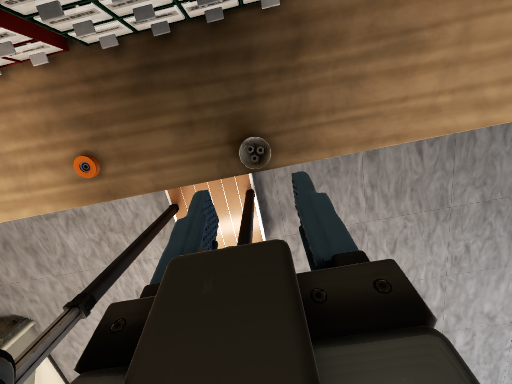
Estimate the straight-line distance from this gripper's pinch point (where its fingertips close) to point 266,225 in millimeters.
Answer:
1531

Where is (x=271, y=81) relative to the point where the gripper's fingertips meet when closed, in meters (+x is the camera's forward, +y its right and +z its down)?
(0.394, 0.040, -0.277)

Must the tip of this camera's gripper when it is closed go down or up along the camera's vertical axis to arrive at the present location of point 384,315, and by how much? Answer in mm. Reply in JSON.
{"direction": "down", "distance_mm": 27}

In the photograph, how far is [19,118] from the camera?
1.923ft

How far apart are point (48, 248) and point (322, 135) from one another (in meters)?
2.220

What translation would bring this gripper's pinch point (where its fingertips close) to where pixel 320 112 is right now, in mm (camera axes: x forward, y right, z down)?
(415, 167, -208)

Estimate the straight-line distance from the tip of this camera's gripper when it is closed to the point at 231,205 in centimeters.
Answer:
132.4

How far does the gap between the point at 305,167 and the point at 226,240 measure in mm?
741

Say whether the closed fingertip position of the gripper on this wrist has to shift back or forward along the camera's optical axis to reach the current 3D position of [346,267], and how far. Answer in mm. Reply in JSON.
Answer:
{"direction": "back", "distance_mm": 89}

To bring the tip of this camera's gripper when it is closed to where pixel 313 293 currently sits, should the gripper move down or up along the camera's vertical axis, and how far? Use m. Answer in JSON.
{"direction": "down", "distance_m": 0.025}

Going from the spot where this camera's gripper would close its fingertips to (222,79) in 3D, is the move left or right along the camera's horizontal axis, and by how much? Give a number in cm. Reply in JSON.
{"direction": "left", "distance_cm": 8.1}

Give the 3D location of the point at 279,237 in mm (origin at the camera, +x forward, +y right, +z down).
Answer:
(1697, 178, 345)

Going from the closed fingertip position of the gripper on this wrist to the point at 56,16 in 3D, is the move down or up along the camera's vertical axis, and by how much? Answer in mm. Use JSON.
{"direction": "up", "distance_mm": 294}

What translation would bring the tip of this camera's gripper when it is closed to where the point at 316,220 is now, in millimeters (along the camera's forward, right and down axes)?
(-53, 30, 9)

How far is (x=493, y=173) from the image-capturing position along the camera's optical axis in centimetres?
152.6

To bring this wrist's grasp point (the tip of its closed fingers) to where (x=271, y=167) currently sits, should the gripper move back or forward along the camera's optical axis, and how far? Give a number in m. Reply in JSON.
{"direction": "forward", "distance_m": 0.460}

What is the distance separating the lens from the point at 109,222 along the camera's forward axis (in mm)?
1674

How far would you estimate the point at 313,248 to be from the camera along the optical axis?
93mm

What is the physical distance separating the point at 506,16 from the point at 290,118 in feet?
1.721

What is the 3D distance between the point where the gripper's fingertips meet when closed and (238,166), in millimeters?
469
